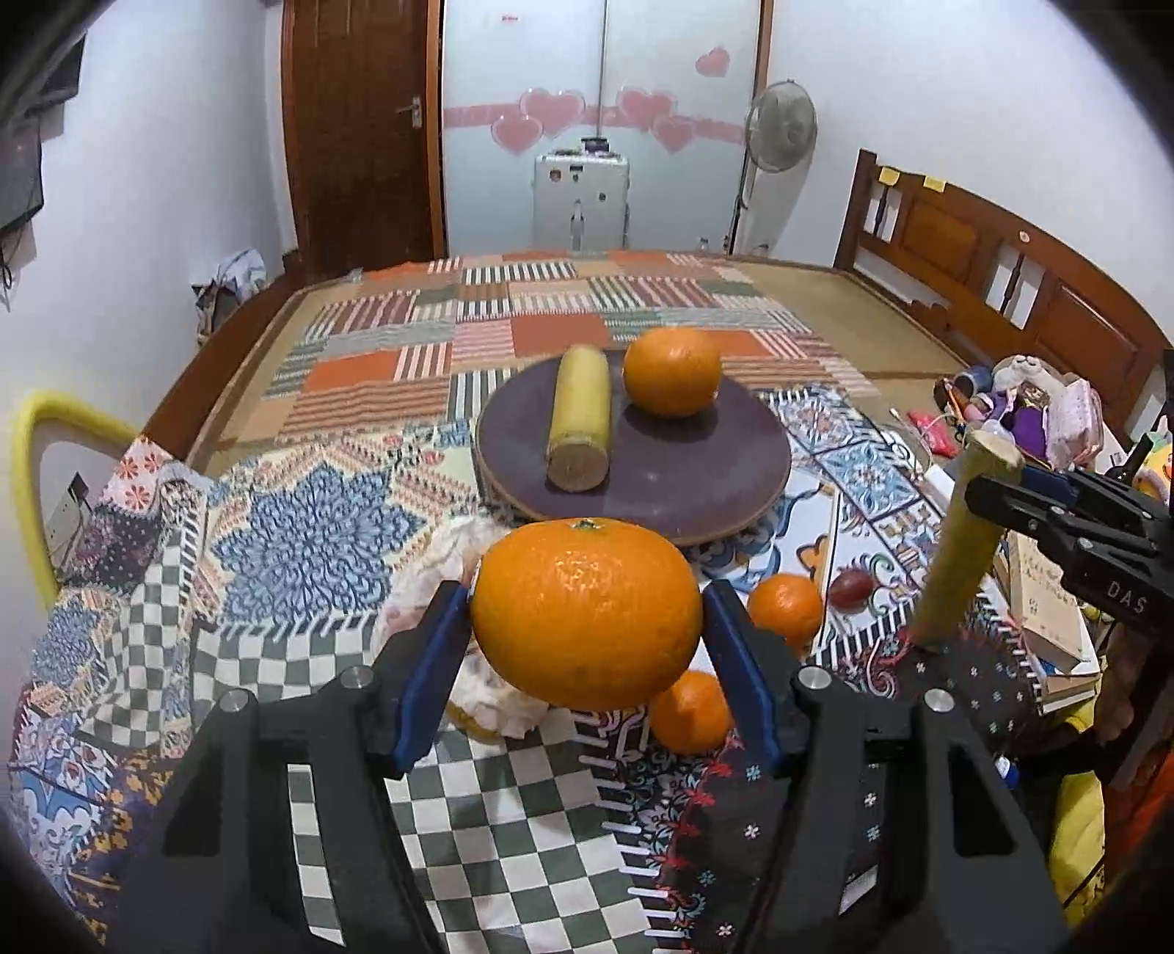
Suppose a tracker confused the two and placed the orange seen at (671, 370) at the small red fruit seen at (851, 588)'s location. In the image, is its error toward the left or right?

right

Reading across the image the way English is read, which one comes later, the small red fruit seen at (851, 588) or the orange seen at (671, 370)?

the small red fruit

